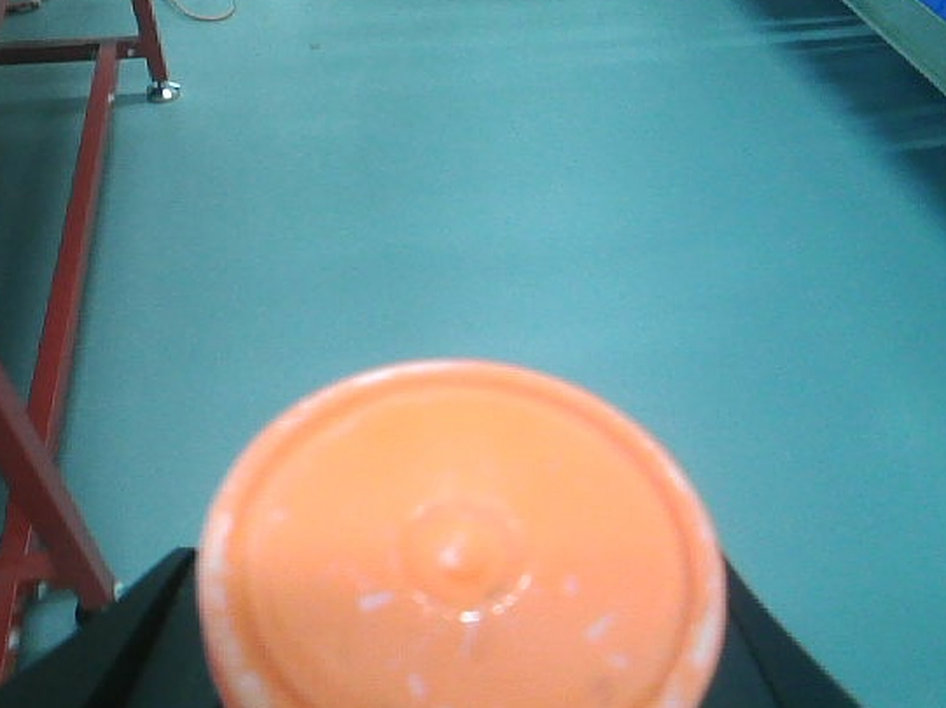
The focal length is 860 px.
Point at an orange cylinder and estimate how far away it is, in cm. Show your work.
Pixel: (460, 577)
Edges: (198, 586), (724, 586)
Span in the image = 724 - 198 = 526 px
Real span ≈ 5.7 cm
Distance from the camera = focal length × real span / span in the image = 860 × 5.7 / 526 = 9.3 cm
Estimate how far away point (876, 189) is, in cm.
185.5
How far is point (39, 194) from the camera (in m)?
1.82
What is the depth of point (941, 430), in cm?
144.0
